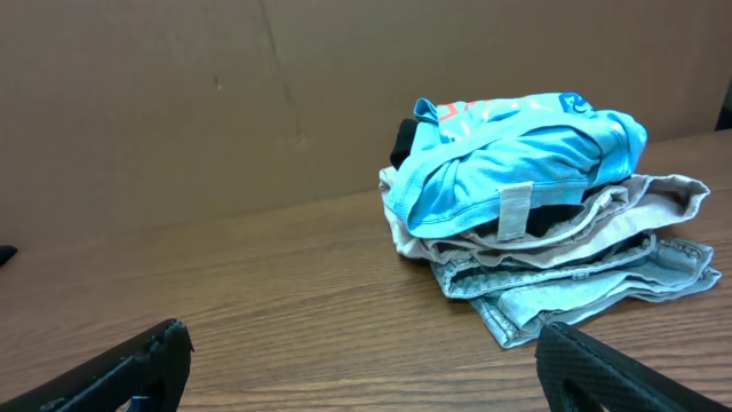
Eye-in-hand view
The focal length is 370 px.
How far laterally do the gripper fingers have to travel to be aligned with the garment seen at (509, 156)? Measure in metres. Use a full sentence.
The left/right displacement of the garment seen at (509, 156) relative to the tool tip is 0.118 metres to the right.
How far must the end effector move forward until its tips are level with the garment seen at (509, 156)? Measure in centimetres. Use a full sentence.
The fingertips would draw level with the garment seen at (509, 156) after a forward move of 22.1 centimetres.
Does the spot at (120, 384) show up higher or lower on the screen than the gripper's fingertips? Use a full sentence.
In the camera image, the spot at (120, 384) appears lower than the gripper's fingertips.
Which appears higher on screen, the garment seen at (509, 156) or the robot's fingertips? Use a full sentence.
In the photo, the garment seen at (509, 156) appears higher than the robot's fingertips.
